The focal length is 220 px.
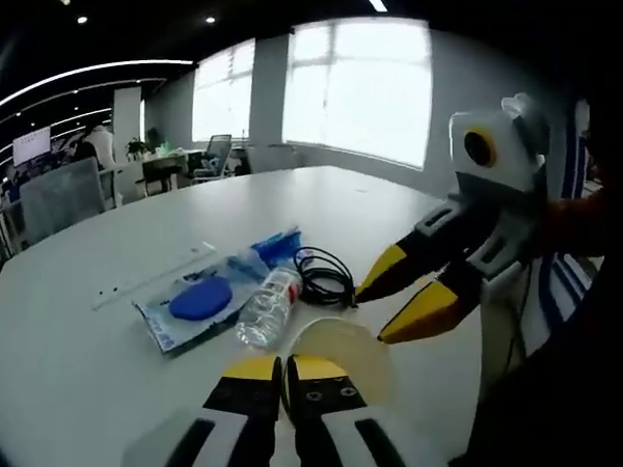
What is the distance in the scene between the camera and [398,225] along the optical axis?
69.4 centimetres

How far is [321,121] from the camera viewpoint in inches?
93.06

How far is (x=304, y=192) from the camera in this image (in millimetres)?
890

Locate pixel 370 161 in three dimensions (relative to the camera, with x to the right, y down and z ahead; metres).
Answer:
(0.613, -0.752, 2.157)

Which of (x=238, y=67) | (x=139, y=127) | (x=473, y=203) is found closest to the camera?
(x=473, y=203)

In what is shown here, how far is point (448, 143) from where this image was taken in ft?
5.28

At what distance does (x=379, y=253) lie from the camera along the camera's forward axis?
516mm

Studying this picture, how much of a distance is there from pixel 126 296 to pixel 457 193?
0.51m

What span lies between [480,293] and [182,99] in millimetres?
5557

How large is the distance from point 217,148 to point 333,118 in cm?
147.9

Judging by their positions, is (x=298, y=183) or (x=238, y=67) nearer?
(x=298, y=183)

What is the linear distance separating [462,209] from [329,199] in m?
0.71

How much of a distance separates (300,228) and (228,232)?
0.610 ft

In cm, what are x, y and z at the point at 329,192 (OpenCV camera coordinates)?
(7.8, -17.5, 93.4)

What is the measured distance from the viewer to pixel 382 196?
1010 millimetres

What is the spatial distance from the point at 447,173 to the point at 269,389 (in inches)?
85.27

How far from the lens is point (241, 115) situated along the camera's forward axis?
299.3 cm

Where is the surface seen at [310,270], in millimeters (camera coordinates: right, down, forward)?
(-1, 68, 405)

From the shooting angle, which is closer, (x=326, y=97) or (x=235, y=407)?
(x=235, y=407)

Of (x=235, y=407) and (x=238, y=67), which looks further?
(x=238, y=67)

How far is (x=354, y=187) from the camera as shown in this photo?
108.3 centimetres

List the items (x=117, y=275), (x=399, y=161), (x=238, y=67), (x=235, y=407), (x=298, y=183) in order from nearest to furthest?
1. (x=235, y=407)
2. (x=117, y=275)
3. (x=298, y=183)
4. (x=399, y=161)
5. (x=238, y=67)

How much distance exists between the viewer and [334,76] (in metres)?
2.05
